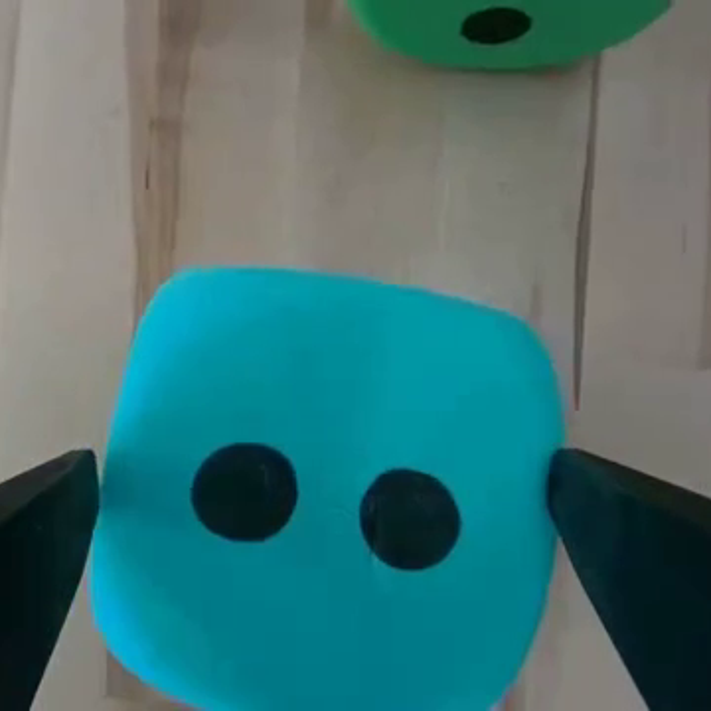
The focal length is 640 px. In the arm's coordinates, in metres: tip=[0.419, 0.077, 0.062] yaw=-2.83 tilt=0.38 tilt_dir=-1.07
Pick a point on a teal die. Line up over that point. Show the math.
Teal die: at (324, 494)
Going straight down, the gripper lands at: (329, 472)
Error right in the picture ~ 0.000 m
Error up in the picture ~ -0.004 m
Picture right, in the arm's axes = (cos(yaw), sin(yaw)) = (cos(-2.83), sin(-2.83)) = (-0.952, -0.307)
Picture up, in the arm's axes = (-sin(yaw), cos(yaw)) = (0.307, -0.952)
Move = error right * picture right + error up * picture up = 0.000 * (-0.952, -0.307) + (-0.004) * (0.307, -0.952) = (-0.001, 0.004) m
New position = tip + move = (0.419, 0.077) + (-0.001, 0.004) = (0.418, 0.081) m
Distance to move = sqrt((-0.001)**2 + 0.004**2) = 0.004 m
Lined up before moving (within 0.02 m)? 0.004 < 0.02, so yes
